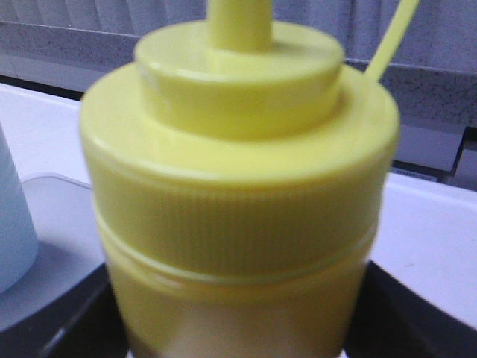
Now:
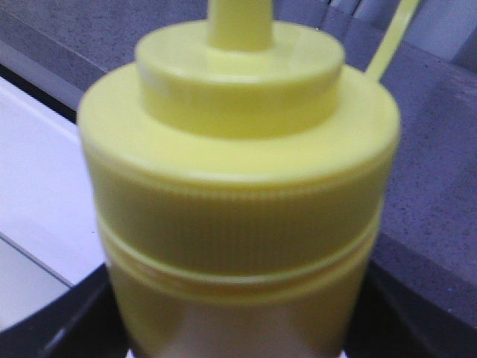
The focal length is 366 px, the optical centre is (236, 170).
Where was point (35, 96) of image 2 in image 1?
hidden
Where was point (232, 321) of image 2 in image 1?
moved
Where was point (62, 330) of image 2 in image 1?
on the gripper
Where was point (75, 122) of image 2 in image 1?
hidden
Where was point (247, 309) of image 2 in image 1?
moved
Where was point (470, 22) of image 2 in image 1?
out of view
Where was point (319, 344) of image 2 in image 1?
on the gripper
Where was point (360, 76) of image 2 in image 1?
moved
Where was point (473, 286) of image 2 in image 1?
out of view
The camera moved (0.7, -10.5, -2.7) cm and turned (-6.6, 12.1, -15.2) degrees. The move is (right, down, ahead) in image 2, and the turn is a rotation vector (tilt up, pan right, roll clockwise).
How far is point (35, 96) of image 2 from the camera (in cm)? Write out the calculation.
Same point in image 1: hidden, so can't triangulate
Depth by eye ~ 45.0 cm
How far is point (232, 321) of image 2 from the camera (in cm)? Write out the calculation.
Same point in image 1: it moved, so can't triangulate
Depth by eye ~ 6.6 cm
